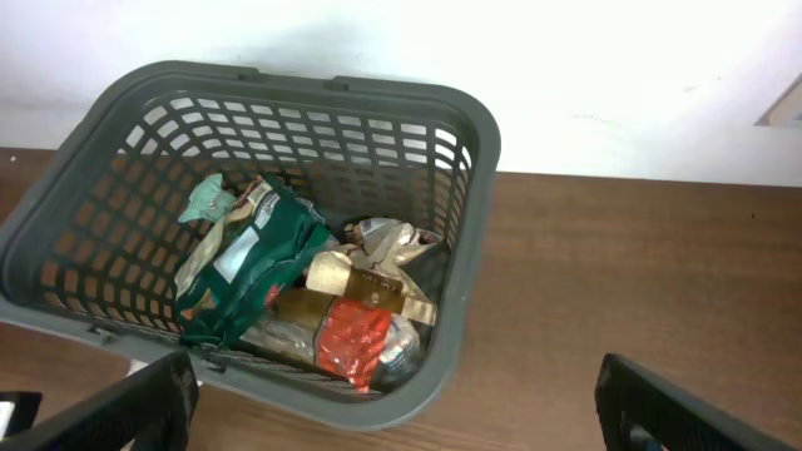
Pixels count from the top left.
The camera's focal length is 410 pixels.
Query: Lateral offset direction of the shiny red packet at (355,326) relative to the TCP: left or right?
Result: left
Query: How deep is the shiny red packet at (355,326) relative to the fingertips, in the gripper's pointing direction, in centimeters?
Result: 29.3
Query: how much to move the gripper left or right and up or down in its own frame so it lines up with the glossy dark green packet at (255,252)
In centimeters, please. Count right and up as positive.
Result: [-15.8, -14.2]
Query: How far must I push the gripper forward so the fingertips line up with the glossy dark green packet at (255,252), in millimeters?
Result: 319
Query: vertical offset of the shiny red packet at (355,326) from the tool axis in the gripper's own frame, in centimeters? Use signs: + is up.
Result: -22.0
